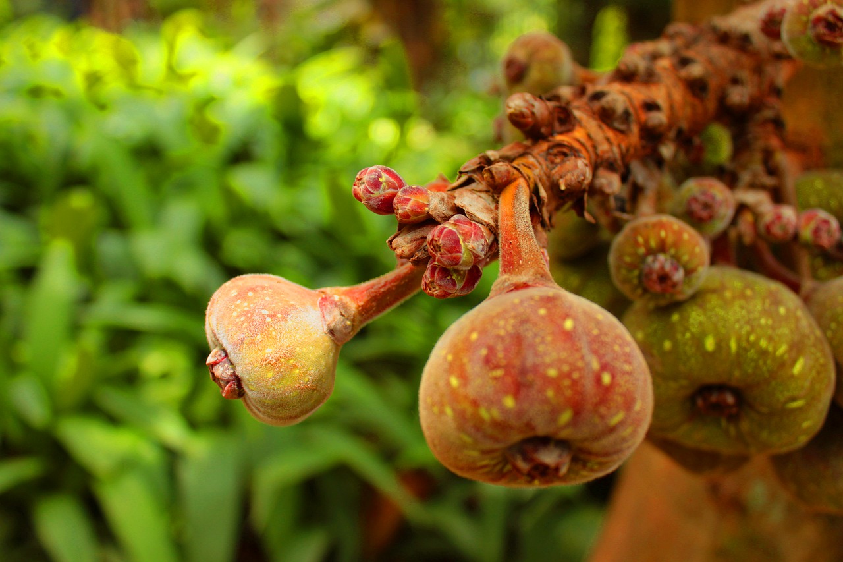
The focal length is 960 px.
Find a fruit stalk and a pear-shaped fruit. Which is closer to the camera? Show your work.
Fruit stalk: at (367, 300), depth: about 17.9 cm
Pear-shaped fruit: at (735, 365), depth: about 21.2 cm
Compare the depths: 17.9 < 21.2
Answer: fruit stalk
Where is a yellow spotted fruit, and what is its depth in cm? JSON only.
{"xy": [533, 377], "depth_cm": 15.2}
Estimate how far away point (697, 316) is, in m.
0.211
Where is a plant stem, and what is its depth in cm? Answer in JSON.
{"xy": [518, 243], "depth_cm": 16.3}
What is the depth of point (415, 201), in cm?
16.6
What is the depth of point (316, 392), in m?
0.178
